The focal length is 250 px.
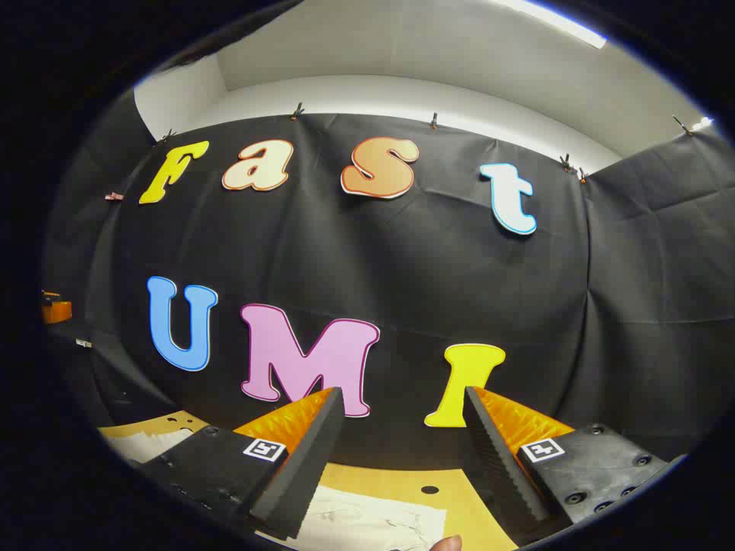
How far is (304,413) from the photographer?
103 millimetres

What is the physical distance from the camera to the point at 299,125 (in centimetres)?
67.7

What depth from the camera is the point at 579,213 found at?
660 millimetres

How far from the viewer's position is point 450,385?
53.4 cm

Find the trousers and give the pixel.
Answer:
(364, 524)

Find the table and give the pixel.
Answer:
(403, 486)

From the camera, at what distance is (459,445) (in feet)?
1.78

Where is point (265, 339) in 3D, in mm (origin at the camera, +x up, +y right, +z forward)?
(-173, -256, 548)

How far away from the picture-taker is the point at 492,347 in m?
0.54

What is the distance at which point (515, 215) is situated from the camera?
0.61 metres

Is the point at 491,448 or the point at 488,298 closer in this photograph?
the point at 491,448

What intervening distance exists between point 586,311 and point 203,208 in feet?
4.13

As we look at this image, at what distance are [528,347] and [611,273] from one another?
0.45 metres

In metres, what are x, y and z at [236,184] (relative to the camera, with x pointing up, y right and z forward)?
(0.305, -0.402, 0.611)

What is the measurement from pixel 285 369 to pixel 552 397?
2.652 ft

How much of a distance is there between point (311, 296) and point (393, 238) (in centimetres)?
25.1

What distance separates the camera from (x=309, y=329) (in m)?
0.56

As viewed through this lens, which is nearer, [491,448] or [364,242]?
[491,448]
